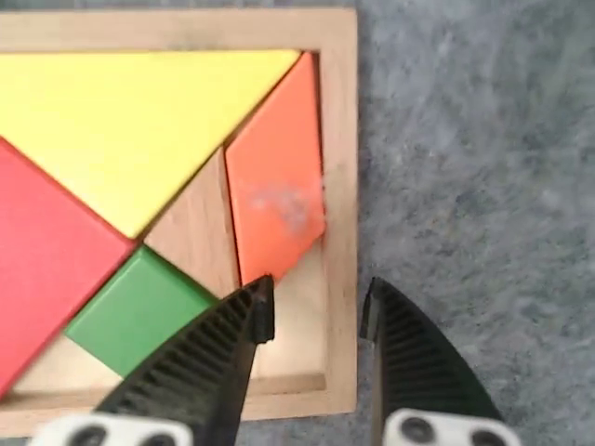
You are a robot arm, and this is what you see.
<question>Check: the orange parallelogram at (275,200) nearer than 6 cm to camera? Yes or no?</question>
<answer>no</answer>
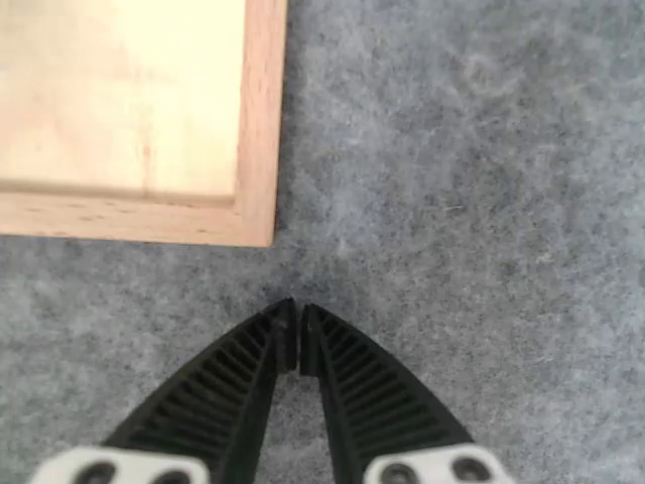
<question>Check: the tray at (260,121) nearer than 4 cm to camera? Yes or no?</question>
<answer>no</answer>
